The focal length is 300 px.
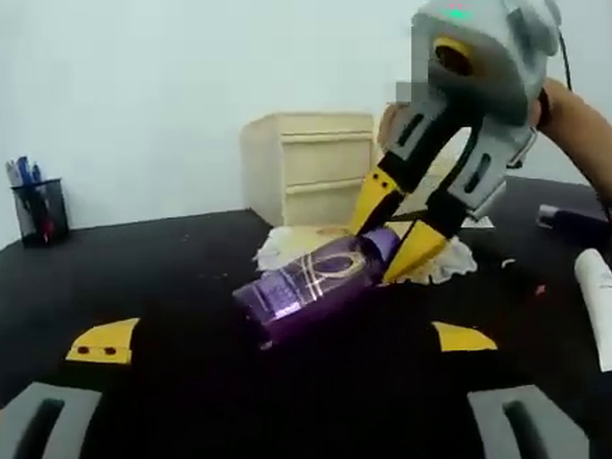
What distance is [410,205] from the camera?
0.427 m

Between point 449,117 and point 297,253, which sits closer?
point 449,117

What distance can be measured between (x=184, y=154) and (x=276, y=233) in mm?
279

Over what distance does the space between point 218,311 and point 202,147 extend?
37.2 cm

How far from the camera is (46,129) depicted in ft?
1.140

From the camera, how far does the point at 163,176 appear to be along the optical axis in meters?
0.466

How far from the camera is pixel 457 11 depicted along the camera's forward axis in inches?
3.69

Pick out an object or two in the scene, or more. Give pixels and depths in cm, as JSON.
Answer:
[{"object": "small wooden drawer chest", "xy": [314, 169], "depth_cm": 35.0}, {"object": "black counter", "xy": [174, 264], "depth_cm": 27.7}, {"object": "frilly yellow cloth", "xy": [300, 244], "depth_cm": 25.7}]

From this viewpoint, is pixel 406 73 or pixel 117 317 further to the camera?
pixel 406 73

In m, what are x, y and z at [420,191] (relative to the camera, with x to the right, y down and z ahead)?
(0.177, -0.054, 0.428)

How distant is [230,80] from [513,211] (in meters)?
0.529

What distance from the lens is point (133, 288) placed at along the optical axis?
22.2 cm

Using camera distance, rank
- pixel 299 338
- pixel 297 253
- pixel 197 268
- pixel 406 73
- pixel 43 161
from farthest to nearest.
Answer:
pixel 406 73 → pixel 43 161 → pixel 197 268 → pixel 297 253 → pixel 299 338

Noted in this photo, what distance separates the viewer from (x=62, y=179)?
38.4 cm

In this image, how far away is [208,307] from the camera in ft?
0.652

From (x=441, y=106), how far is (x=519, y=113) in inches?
2.18

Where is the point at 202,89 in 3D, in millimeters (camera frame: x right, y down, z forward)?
(-180, -243, 455)

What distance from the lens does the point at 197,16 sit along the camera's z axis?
40.9 centimetres
